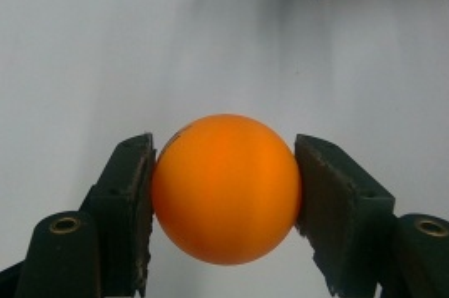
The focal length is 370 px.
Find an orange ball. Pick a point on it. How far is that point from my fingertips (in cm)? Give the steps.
Where the fingertips would meet: pixel (223, 164), depth: about 11.4 cm
Orange ball: pixel (225, 183), depth: about 7.5 cm
Forward = object depth - fingertip depth = 7.5 - 11.4 = -3.9 cm
Right of the fingertips: about -0.3 cm
Down from the fingertips: about 0.1 cm
Straight-line distance = sqrt(forward^2 + right^2 + down^2) = sqrt((-3.9)^2 + (-0.3)^2 + 0.1^2) = 3.9 cm
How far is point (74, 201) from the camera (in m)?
0.292
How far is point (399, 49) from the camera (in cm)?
28.6
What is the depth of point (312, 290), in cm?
23.7
